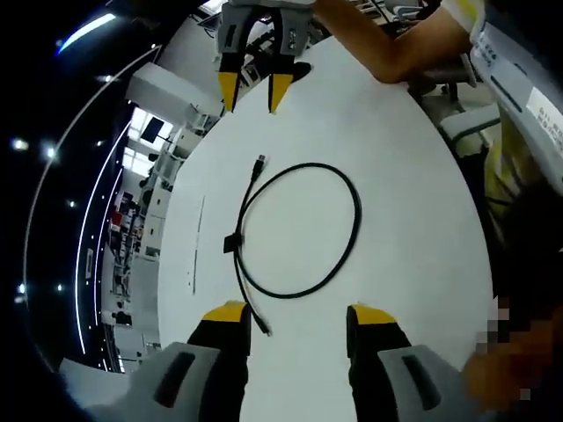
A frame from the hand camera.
**Question:** Let me know the depth of pixel column 182, row 265. Report lengths in metres. Just the number.
**Answer:** 0.53

**Question:** Let me know the depth of pixel column 169, row 198. Report lengths in metres. Just the number.
**Answer:** 2.07

**Question:** Let me know the depth of pixel column 379, row 278. Report lengths in metres. Just the number.
**Answer:** 0.18

**Question:** Let me know the depth of pixel column 147, row 259. Report lengths in metres. Just the number.
**Answer:** 1.62

**Question:** Let me know the depth of pixel column 136, row 246. Report lengths in metres. Just the number.
**Answer:** 3.25

**Question:** Let me know the depth of pixel column 261, row 372. Report lengths in metres. Just the number.
**Answer:** 0.22

